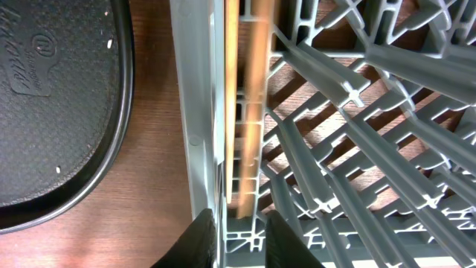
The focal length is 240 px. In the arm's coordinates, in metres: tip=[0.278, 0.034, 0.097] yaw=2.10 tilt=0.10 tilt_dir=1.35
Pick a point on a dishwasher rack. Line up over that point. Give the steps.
Dishwasher rack: pixel (198, 112)
Going straight down, the gripper lands at: (227, 126)
Gap right in the picture ≈ -0.012 m
Gap up in the picture ≈ 0.043 m
Picture right, in the arm's axes = (cos(yaw), sin(yaw)) = (cos(2.10), sin(2.10)) = (-0.505, 0.863)
Picture up, in the arm's axes = (-sin(yaw), cos(yaw)) = (-0.863, -0.505)
Move = gap right × picture right + gap up × picture up = -0.012 × (-0.505, 0.863) + 0.043 × (-0.863, -0.505) = (-0.031, -0.032) m
Target = tip + move = (0.278, 0.034) + (-0.031, -0.032) = (0.247, 0.002) m
Length of the move = √((-0.031)² + (-0.032)²) = 0.045 m
Lined up to begin with (within 0.02 m)? 0.045 ≥ 0.02, so no
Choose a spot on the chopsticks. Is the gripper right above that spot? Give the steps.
Chopsticks: pixel (249, 112)
Going straight down, the gripper lands at: (227, 126)
Gap right in the picture ≈ 0.017 m
Gap up in the picture ≈ 0.007 m
Picture right, in the arm's axes = (cos(yaw), sin(yaw)) = (cos(2.10), sin(2.10)) = (-0.505, 0.863)
Picture up, in the arm's axes = (-sin(yaw), cos(yaw)) = (-0.863, -0.505)
Move = gap right × picture right + gap up × picture up = 0.017 × (-0.505, 0.863) + 0.007 × (-0.863, -0.505) = (-0.015, 0.011) m
Target = tip + move = (0.278, 0.034) + (-0.015, 0.011) = (0.263, 0.045) m
Length of the move = √((-0.015)² + 0.011²) = 0.019 m
Lined up (within 0.02 m)? 0.019 < 0.02, so yes
